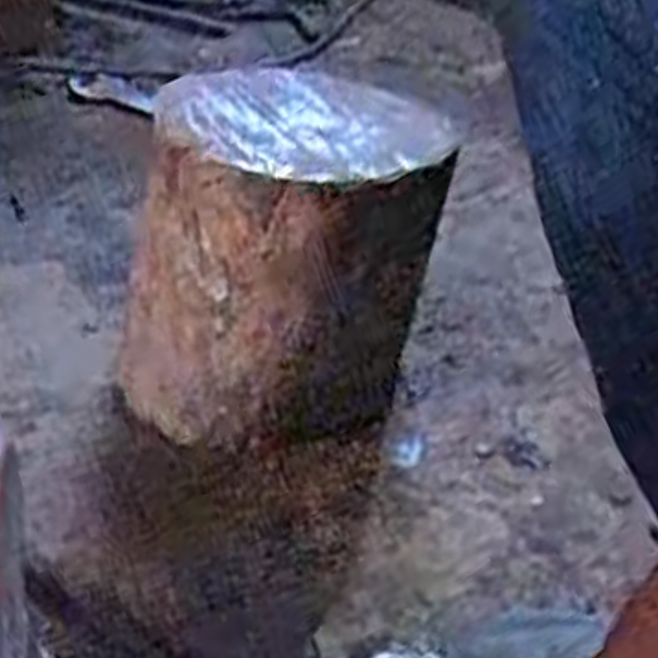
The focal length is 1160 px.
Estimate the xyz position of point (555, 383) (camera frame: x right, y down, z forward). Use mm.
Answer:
(167, 41, 871)

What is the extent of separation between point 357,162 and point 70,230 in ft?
1.245

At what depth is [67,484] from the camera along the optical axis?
2.336ft

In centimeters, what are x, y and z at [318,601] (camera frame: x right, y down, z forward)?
(-0.6, 15.4, 65.0)

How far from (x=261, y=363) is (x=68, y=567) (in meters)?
0.171

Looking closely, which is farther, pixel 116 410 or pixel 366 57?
pixel 366 57

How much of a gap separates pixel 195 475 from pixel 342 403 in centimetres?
10.9

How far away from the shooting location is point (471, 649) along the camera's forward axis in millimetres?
611

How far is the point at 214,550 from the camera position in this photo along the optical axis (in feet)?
2.213

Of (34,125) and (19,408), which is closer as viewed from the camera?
(19,408)

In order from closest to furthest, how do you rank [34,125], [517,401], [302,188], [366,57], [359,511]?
[302,188] → [359,511] → [517,401] → [34,125] → [366,57]

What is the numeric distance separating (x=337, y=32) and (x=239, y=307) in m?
0.918

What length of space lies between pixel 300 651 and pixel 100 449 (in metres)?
0.217

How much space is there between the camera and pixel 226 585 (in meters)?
0.651

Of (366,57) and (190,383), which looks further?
(366,57)

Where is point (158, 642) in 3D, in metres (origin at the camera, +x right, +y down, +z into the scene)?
(-0.090, 0.166, 0.603)

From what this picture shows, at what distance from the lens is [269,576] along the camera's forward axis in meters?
0.663

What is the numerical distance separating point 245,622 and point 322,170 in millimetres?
257

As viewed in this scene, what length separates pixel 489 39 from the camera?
5.099 feet

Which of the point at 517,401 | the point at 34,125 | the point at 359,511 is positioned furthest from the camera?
the point at 34,125

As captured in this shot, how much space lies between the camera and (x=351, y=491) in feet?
2.408

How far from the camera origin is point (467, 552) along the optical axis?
701 mm

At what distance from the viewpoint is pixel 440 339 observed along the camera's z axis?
91.0 centimetres
